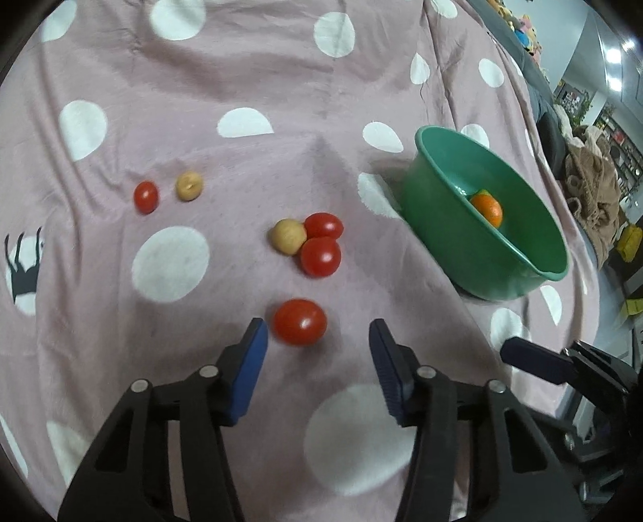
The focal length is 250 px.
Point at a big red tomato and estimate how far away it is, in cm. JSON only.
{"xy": [299, 321], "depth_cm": 13.4}
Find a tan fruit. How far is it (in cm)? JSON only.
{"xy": [287, 235], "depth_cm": 17.3}
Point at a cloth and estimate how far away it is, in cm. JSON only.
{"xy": [241, 80], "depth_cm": 21.8}
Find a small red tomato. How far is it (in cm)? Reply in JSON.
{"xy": [145, 196], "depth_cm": 17.2}
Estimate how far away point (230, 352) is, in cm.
8.6
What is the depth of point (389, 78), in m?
0.310
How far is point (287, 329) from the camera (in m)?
0.133
